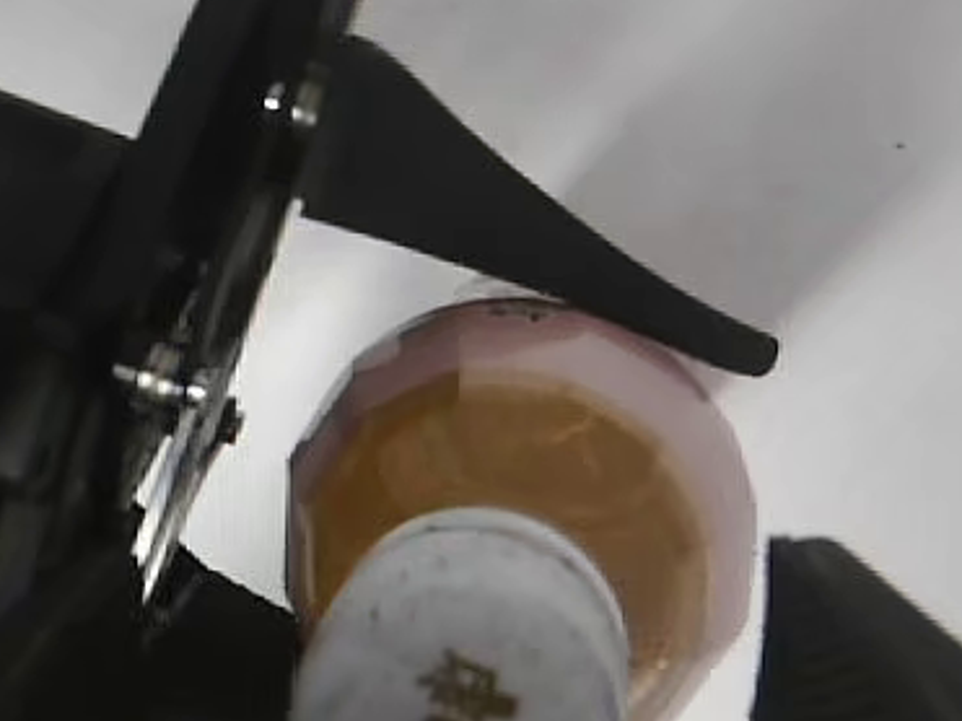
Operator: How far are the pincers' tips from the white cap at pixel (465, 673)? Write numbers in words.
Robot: one centimetre
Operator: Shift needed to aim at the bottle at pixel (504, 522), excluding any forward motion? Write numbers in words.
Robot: zero centimetres right and one centimetre up
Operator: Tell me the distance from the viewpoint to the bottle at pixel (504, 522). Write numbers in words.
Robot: twelve centimetres
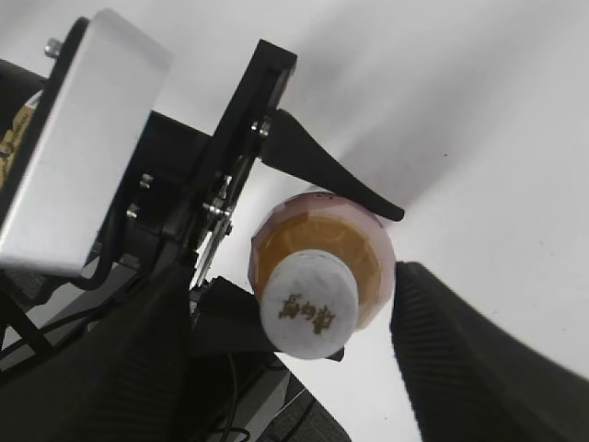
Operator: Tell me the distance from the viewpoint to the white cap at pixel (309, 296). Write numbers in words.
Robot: thirteen centimetres
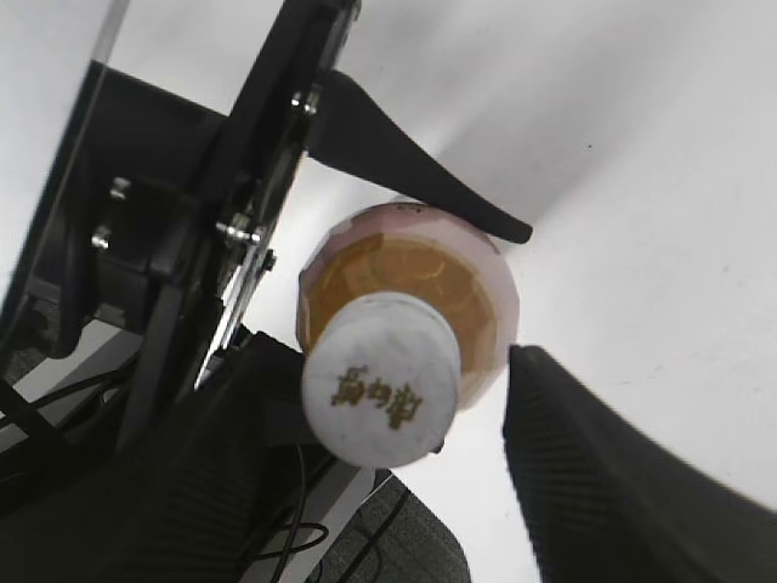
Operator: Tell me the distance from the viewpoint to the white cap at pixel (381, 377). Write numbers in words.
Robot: eleven centimetres
